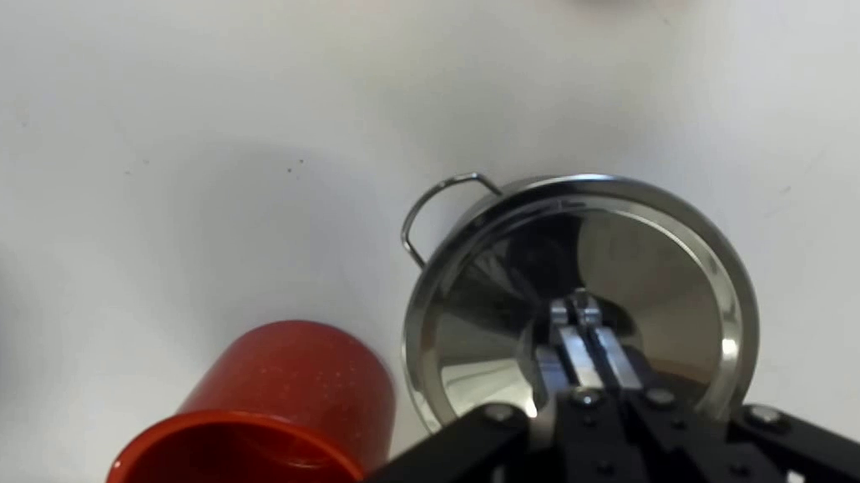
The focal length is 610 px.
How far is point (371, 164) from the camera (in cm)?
23.0
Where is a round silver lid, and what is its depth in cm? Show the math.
Position in the image: (601, 234)
Edge pixels: (408, 306), (752, 292)
Size in the image = √((752 - 408)² + (306 - 292)²) = 344 px
True size ≈ 10.4 cm
Distance from the camera = focal length × true size / size in the image = 610 × 10.4 / 344 = 18.4 cm
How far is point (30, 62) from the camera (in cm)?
21.8
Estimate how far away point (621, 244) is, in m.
0.18
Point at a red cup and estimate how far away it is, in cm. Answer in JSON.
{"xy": [197, 478], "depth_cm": 24.5}
